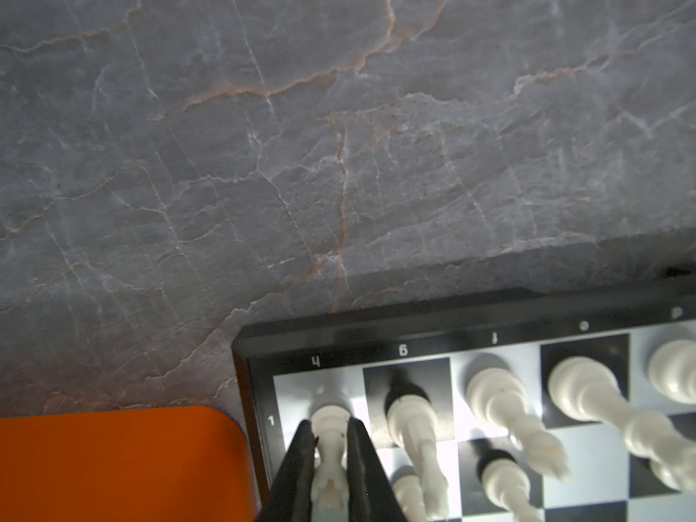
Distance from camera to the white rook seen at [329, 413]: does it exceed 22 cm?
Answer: No
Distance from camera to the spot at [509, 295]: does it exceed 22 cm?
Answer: No
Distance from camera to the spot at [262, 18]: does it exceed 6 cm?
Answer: Yes
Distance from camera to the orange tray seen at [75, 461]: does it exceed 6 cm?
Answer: Yes
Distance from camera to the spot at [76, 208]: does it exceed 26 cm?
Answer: No
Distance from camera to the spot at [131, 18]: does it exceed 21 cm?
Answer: No
